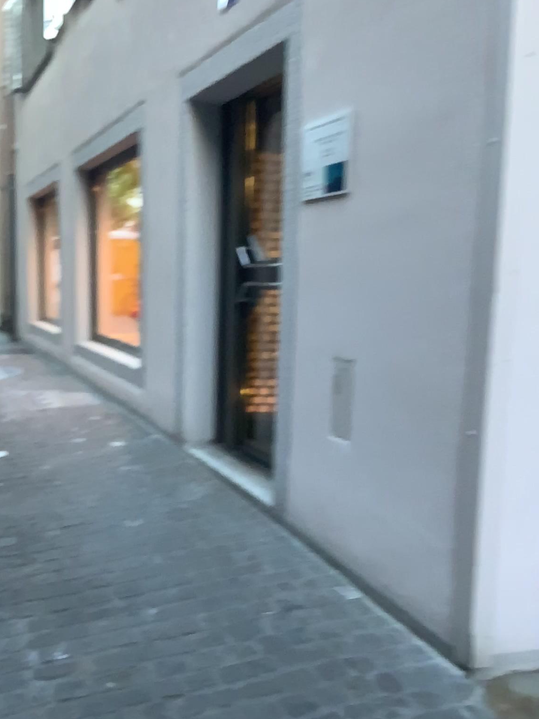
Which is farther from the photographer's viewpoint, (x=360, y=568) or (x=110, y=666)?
(x=360, y=568)

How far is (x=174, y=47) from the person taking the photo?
4637 millimetres

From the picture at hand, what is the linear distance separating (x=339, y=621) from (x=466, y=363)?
0.97m

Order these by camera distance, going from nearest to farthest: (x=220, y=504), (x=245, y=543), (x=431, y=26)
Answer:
(x=431, y=26) < (x=245, y=543) < (x=220, y=504)

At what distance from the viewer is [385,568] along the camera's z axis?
263 cm

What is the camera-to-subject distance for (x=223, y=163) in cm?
441

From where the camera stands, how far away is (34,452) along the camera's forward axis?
4.54 m

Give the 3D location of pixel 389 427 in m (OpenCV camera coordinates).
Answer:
(0.42, 0.24, 2.62)

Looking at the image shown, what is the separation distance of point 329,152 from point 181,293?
1932 mm

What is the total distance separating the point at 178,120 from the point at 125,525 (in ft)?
8.34

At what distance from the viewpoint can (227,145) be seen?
14.4 ft

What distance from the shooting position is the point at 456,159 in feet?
7.44

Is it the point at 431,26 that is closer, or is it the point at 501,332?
the point at 501,332

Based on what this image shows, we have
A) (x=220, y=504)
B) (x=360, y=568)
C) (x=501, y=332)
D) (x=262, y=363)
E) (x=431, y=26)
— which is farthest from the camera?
(x=262, y=363)

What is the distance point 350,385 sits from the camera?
2.85 m

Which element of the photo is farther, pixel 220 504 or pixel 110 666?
pixel 220 504

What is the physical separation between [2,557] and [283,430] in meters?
1.28

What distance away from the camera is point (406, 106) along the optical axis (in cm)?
248

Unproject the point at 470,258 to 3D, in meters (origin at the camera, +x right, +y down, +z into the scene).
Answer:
(0.59, -0.30, 2.22)

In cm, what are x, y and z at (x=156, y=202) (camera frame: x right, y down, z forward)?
(-73, -102, 493)

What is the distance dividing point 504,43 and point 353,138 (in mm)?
832

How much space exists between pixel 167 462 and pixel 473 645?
245 cm

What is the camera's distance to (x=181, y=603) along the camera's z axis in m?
2.62
